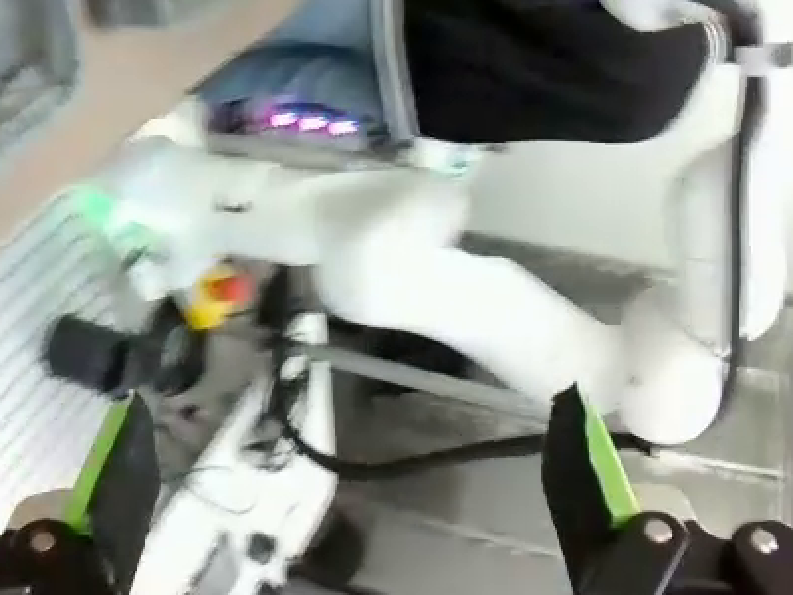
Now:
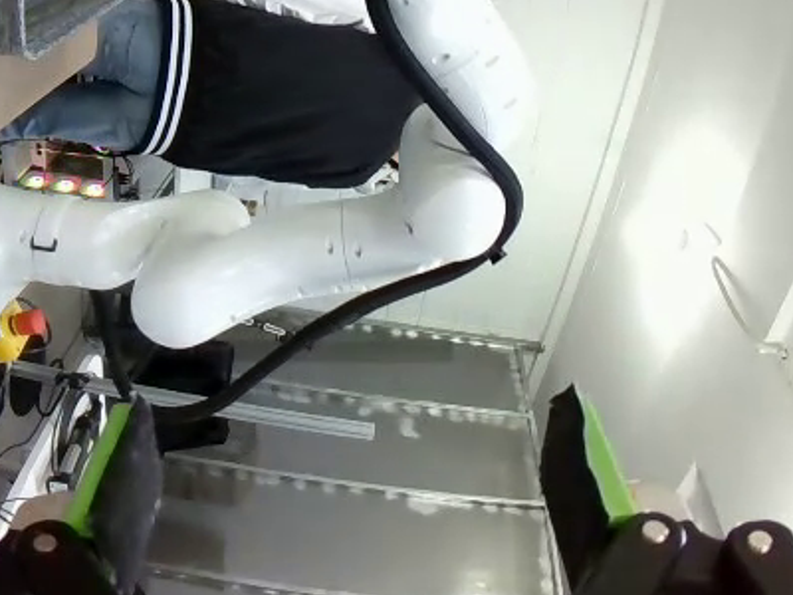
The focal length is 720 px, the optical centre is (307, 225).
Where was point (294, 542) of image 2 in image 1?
[525, 494]
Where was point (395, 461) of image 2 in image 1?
hidden
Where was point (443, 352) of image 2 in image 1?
hidden
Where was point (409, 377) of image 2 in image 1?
hidden
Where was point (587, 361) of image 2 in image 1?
out of view
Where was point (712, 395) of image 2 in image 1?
out of view
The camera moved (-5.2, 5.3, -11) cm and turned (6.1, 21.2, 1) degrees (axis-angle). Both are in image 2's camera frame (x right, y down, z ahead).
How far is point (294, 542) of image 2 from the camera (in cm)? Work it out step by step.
Same point in image 1: (525, 494)
Lens distortion: too large to triangulate
Estimated depth ≈ 298.1 cm
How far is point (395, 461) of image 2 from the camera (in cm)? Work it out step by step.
Same point in image 1: hidden, so can't triangulate
Estimated depth ≈ 341.0 cm
